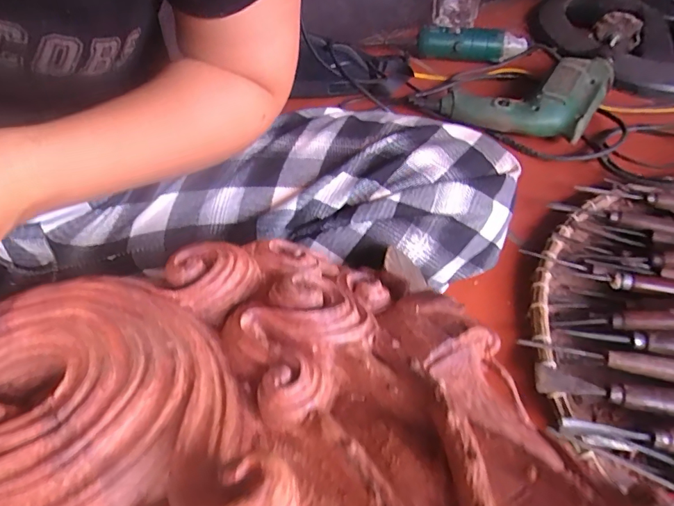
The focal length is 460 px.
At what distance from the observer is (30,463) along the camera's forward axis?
0.149 meters

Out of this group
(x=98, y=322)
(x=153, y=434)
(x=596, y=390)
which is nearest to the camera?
(x=153, y=434)

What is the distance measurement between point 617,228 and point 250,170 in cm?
39.4

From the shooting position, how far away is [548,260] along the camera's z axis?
477mm

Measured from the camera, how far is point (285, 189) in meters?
0.393

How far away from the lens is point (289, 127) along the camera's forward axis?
424 mm

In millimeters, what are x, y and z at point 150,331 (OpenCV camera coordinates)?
(-76, 32, 188)

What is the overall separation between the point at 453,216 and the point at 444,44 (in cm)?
48.0

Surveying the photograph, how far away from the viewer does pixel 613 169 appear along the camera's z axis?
1.921ft

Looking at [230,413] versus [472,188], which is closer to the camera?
[230,413]

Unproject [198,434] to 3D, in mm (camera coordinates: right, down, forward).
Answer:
(-47, 61, 155)

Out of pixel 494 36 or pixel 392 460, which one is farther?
pixel 494 36

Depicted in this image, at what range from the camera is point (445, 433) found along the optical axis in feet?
0.504

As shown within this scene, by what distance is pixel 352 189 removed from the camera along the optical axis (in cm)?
38.8

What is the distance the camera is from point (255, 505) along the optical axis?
11.7cm

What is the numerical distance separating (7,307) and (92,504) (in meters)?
0.106

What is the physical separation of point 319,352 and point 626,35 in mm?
782

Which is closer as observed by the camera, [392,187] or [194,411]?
[194,411]

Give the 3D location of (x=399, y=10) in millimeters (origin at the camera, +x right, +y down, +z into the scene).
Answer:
(109, -419, 798)

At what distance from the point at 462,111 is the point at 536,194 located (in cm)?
14.7

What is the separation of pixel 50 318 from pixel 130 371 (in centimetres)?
5.2

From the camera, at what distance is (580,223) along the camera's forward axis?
52.5cm

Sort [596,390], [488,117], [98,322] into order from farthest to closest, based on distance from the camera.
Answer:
[488,117] > [596,390] > [98,322]
